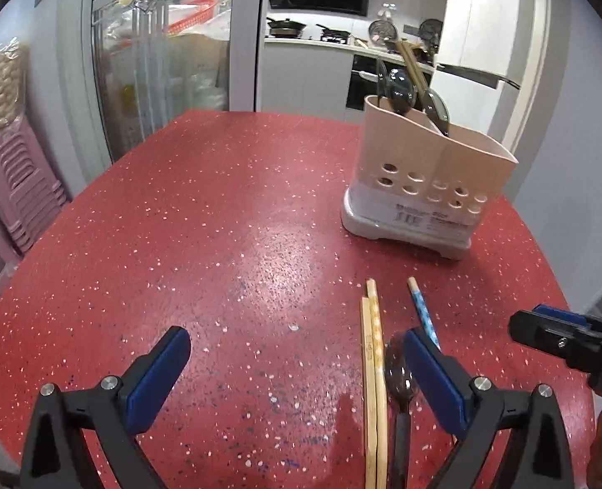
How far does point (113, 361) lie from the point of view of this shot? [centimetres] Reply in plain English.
Around 14.0 centimetres.
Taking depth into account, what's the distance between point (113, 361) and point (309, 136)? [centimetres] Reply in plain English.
Roughly 46.6 centimetres in a straight line.
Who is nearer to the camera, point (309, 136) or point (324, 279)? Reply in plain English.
Point (324, 279) is in front.
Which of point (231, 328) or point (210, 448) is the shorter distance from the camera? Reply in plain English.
Point (210, 448), I think.
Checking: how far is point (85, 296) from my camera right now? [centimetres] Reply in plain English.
Maybe 17.3 centimetres.
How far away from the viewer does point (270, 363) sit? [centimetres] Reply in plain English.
16.1 centimetres or so.
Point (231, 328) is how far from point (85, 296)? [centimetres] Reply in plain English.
approx 15.0 centimetres
